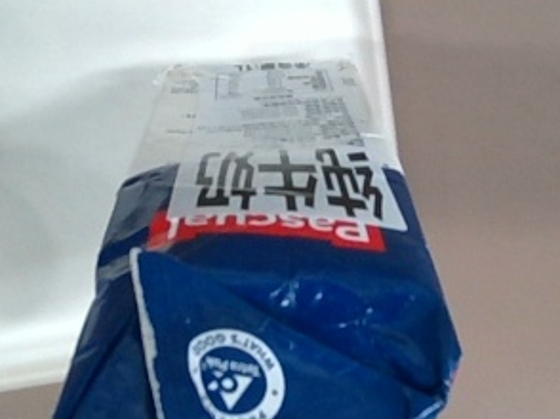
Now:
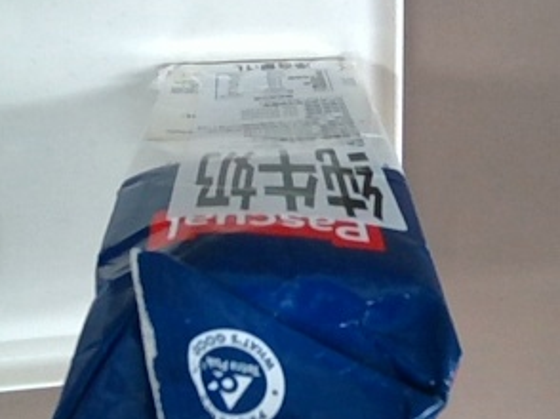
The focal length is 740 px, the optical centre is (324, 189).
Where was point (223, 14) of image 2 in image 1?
[231, 37]
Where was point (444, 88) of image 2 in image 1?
[424, 80]
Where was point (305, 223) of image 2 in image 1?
moved
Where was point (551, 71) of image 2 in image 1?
[515, 56]
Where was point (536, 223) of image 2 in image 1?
[522, 192]
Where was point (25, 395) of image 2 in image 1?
hidden
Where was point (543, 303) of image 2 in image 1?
[540, 264]
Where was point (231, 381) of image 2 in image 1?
moved
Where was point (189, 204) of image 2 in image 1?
moved
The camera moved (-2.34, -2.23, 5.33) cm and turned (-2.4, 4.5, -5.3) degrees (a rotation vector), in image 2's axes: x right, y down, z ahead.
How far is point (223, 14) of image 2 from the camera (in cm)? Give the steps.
In image 1: (231, 37)
Lens distortion: small
Without the rotation = (231, 37) rotated by (2.4, -4.5, 5.3) degrees = (186, -9)
Disparity in x = 186 − 223 = -37 px
Pixels from centre = 186 − 324 = -138 px
Depth = (focal length × move right − pixels from centre × move ahead) ÷ disparity = (740 × (-2.34) − (-138) × 5.33) ÷ (-37) = (-1731.6 − (-735.54)) ÷ (-37) = -996.06 ÷ (-37) = 26.9 cm
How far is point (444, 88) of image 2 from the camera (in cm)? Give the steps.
In image 1: (424, 80)
Lens distortion: small
Without the rotation = (424, 80) rotated by (2.4, -4.5, 5.3) degrees = (377, 56)
Disparity in x = 377 − 444 = -67 px
Pixels from centre = 377 − 324 = 53 px
Depth = (focal length × move right − pixels from centre × move ahead) ÷ disparity = (740 × (-2.34) − 53 × 5.33) ÷ (-67) = (-1731.6 − 282.49) ÷ (-67) = -2014.09 ÷ (-67) = 30.1 cm
